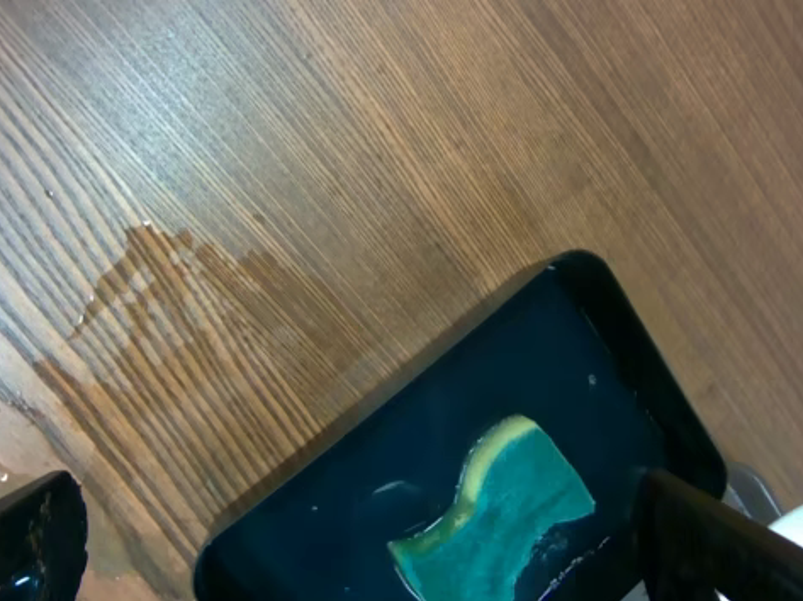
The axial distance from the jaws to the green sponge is 0.134 m.
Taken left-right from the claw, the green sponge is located 0.056 m right.
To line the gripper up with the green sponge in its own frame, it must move 0.180 m down.
